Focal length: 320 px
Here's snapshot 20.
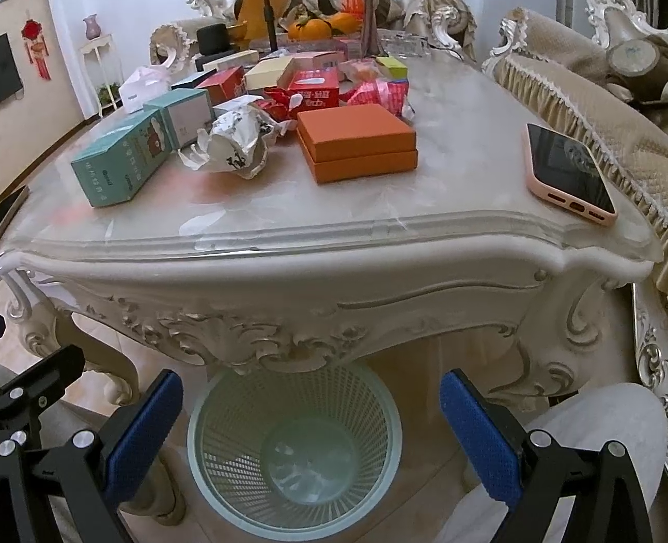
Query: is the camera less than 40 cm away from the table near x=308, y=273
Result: Yes.
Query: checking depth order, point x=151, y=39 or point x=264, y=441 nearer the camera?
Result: point x=264, y=441
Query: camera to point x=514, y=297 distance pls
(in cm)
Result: 25.0
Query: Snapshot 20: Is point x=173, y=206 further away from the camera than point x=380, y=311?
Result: No.
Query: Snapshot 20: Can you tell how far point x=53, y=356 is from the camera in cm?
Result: 9.1
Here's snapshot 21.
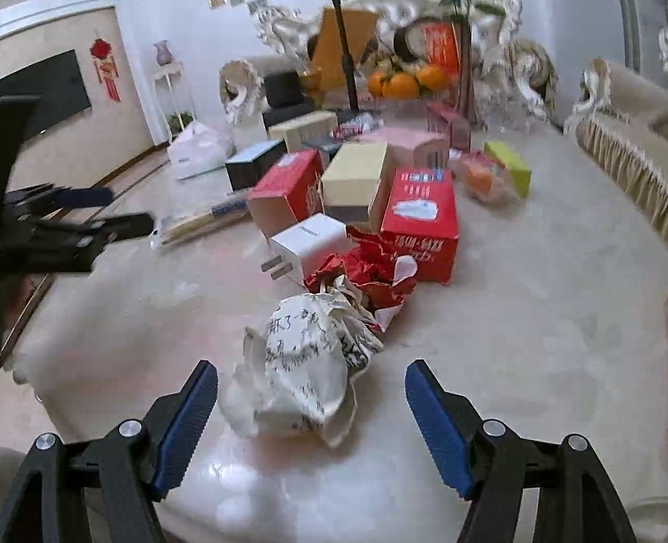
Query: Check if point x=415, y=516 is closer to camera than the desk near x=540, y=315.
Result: Yes.
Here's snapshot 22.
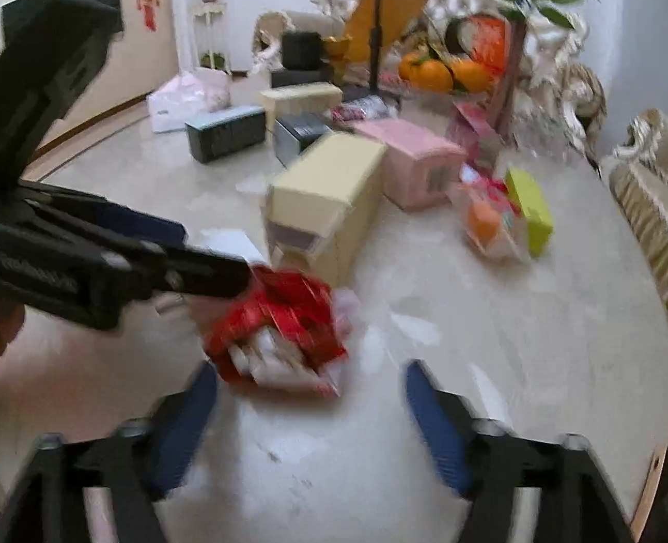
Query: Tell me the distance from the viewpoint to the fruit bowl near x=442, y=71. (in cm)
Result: 42.9
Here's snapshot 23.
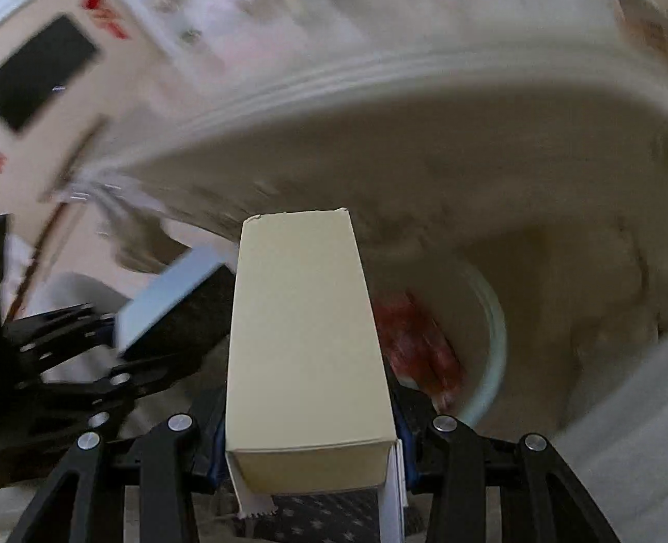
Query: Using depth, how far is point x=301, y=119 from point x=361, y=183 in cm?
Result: 7.7
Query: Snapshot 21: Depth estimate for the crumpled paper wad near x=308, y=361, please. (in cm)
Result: 11.6
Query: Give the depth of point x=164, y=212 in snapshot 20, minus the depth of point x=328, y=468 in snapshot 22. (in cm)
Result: 8.3
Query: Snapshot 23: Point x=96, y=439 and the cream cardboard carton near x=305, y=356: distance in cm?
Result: 6.6
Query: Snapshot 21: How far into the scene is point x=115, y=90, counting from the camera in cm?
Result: 236.2
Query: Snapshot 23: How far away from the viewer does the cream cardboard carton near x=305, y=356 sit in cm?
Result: 9.1
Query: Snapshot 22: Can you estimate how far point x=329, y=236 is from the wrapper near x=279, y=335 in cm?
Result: 5.6
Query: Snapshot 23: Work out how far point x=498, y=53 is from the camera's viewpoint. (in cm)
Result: 9.5
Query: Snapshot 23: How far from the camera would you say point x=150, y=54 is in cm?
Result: 246.9
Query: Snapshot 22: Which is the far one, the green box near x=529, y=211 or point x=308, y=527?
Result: green box near x=529, y=211
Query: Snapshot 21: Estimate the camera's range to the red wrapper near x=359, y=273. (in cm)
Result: 16.1
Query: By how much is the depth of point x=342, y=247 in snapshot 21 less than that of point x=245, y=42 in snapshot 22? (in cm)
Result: 241.7
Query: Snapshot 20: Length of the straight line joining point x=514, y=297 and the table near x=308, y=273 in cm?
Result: 19.5
